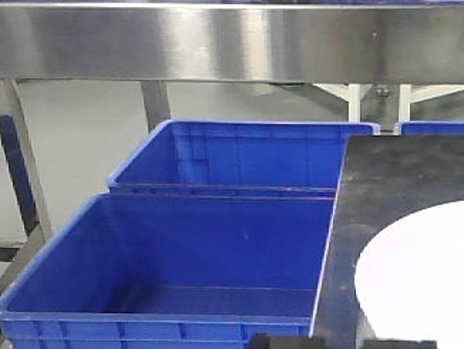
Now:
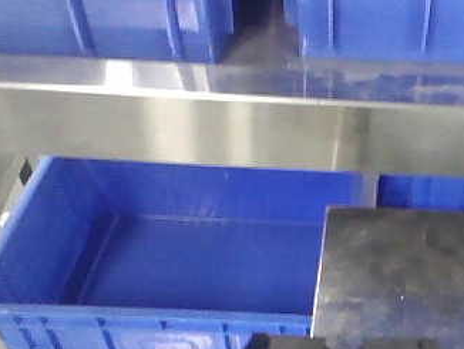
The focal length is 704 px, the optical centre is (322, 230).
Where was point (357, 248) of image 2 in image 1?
[376, 154]
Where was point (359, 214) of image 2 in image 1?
[377, 137]
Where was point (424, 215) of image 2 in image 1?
[436, 136]
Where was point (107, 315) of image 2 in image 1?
[128, 321]
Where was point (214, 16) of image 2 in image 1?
out of view
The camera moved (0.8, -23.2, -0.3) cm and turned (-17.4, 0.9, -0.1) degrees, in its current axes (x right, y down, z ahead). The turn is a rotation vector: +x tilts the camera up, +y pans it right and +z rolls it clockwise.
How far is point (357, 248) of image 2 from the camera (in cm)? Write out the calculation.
Same point in image 1: (376, 154)
Lens distortion: small
Corrected for the turn = (376, 154) rotated by (17.4, -0.9, 0.1) degrees = (369, -77)
Disparity in y = -77 − 248 = -325 px
Pixels from centre = -77 − 230 = -307 px
Depth = (focal length × move down − pixels from centre × move ahead) ÷ disparity = (704 × (-23.2) − (-307) × (-0.3)) ÷ (-325) = (-16332.8 − 92.1) ÷ (-325) = -16424.9 ÷ (-325) = 50.5 cm
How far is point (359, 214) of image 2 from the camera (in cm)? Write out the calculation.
Same point in image 1: (377, 137)
Lens distortion: small
Corrected for the turn = (377, 137) rotated by (17.4, -0.9, 0.1) degrees = (371, -97)
Disparity in y = -97 − 214 = -311 px
Pixels from centre = -97 − 230 = -327 px
Depth = (focal length × move down − pixels from centre × move ahead) ÷ disparity = (704 × (-23.2) − (-327) × (-0.3)) ÷ (-311) = (-16332.8 − 98.1) ÷ (-311) = -16430.9 ÷ (-311) = 52.8 cm
